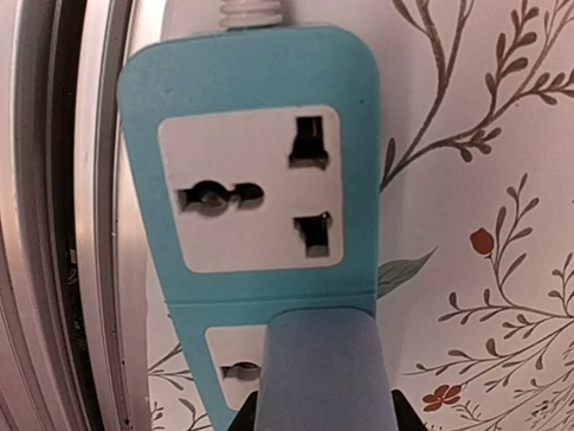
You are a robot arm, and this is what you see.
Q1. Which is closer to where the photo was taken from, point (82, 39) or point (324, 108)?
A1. point (324, 108)

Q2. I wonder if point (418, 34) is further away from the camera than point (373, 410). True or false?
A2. true

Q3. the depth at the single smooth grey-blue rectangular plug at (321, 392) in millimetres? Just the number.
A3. 71

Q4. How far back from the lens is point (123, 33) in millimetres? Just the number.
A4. 101

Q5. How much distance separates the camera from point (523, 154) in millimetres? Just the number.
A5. 103

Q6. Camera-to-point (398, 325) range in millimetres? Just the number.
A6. 131

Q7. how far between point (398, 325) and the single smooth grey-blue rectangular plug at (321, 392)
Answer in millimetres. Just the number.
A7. 68

